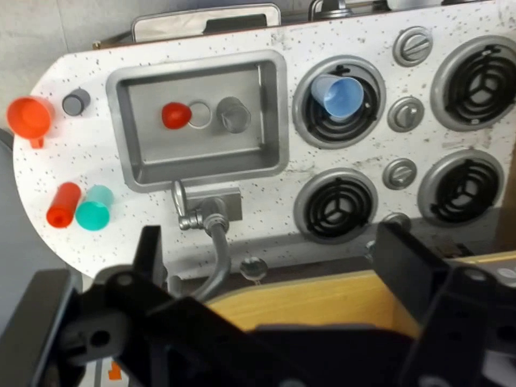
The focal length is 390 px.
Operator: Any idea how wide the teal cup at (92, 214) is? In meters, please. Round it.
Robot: 0.04 meters
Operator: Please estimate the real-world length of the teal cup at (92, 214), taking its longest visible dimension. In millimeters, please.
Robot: 68 millimeters
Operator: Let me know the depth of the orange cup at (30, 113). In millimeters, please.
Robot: 525 millimeters
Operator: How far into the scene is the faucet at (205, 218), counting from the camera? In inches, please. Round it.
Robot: 21 inches
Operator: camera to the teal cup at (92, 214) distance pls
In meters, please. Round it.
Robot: 0.53 meters
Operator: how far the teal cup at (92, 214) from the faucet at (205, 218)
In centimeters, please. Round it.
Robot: 15 centimeters
